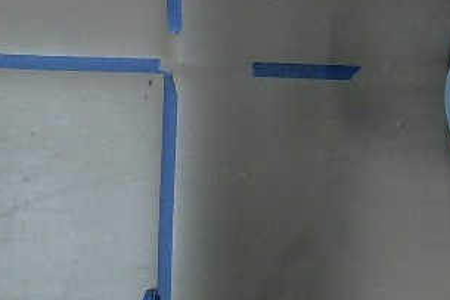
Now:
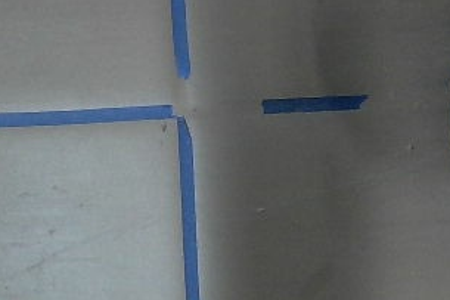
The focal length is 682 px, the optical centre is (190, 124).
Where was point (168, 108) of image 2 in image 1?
[156, 62]
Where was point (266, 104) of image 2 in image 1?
[256, 66]
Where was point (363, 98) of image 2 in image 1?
[356, 69]
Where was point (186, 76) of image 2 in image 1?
[177, 30]
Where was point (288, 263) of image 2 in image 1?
[265, 232]
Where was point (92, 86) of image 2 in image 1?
[79, 32]
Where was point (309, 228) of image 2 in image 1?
[289, 197]
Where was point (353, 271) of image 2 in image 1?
[330, 245]
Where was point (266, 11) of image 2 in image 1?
out of view
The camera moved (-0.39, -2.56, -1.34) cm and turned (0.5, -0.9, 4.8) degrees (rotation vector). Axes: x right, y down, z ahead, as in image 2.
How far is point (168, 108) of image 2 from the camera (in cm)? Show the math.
Same point in image 1: (156, 62)
Lens distortion: small
Corrected for the turn = (156, 62) rotated by (-0.5, 0.9, -4.8) degrees = (162, 71)
Parallax in y = 71 − 108 = -37 px
Pixels from centre = 71 − 124 = -53 px
Depth = (focal length × move down − pixels from centre × move ahead) ÷ parallax = (682 × (-2.56) − (-53) × (-1.34)) ÷ (-37) = (-1745.92 − 71.02) ÷ (-37) = -1816.94 ÷ (-37) = 49.1 cm
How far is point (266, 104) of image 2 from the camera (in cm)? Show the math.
Same point in image 1: (256, 66)
Lens distortion: small
Corrected for the turn = (256, 66) rotated by (-0.5, 0.9, -4.8) degrees = (262, 66)
Parallax in y = 66 − 104 = -38 px
Pixels from centre = 66 − 124 = -58 px
Depth = (focal length × move down − pixels from centre × move ahead) ÷ parallax = (682 × (-2.56) − (-58) × (-1.34)) ÷ (-38) = (-1745.92 − 77.72) ÷ (-38) = -1823.64 ÷ (-38) = 48.0 cm
